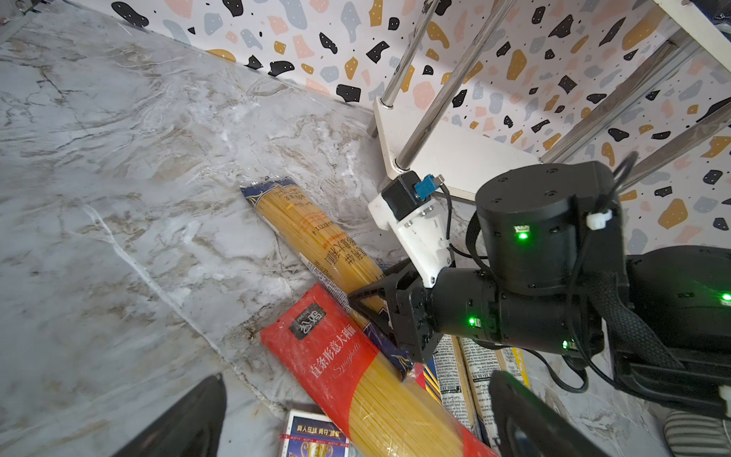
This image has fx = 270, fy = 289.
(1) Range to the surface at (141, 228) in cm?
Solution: around 28.4 cm
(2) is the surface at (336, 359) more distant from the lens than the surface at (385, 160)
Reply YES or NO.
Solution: NO
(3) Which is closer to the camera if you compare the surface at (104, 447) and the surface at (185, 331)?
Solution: the surface at (104, 447)
